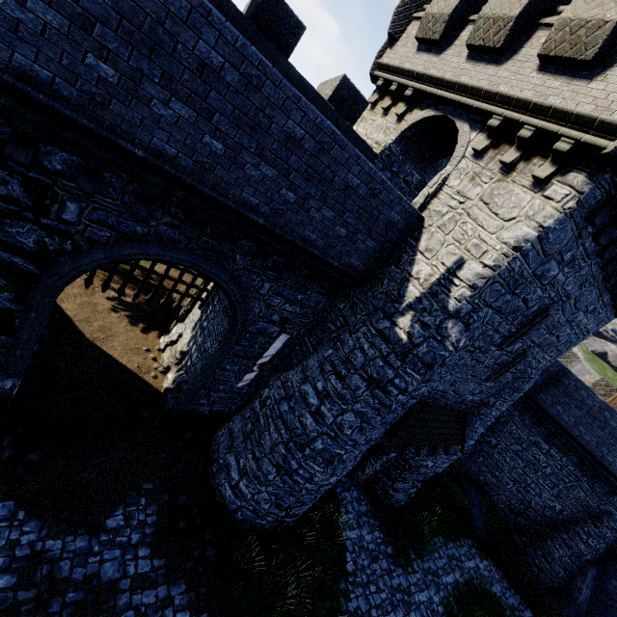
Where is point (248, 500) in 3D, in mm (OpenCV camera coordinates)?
(-2020, 6449, 10344)

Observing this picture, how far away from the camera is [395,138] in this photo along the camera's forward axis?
11.0 metres

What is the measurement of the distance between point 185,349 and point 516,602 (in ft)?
71.1

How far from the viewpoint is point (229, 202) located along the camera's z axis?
6730 millimetres

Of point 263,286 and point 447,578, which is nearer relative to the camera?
point 263,286

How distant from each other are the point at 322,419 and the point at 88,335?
32.9ft

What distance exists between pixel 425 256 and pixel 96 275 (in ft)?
49.3

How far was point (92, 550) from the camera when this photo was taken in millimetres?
7738

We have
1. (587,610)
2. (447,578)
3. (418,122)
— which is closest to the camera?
(418,122)

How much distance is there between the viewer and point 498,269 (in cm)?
738

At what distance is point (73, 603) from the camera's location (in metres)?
6.93

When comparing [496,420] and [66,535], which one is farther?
[496,420]

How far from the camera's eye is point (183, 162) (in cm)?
595

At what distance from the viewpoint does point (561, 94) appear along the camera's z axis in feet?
22.6

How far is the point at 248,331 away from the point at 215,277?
2.73m

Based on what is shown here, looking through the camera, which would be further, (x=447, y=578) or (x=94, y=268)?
(x=447, y=578)

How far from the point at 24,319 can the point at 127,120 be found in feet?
17.7

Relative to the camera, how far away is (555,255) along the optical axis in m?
7.65

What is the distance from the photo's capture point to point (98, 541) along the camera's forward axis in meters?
7.95

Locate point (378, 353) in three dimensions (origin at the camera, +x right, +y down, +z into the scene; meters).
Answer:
(1.99, 1.27, 8.77)

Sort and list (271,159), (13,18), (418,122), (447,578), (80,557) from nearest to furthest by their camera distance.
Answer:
1. (13,18)
2. (271,159)
3. (80,557)
4. (418,122)
5. (447,578)

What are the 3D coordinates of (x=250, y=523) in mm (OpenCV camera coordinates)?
(-1978, 7274, 10461)

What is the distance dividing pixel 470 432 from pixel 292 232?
1296 cm
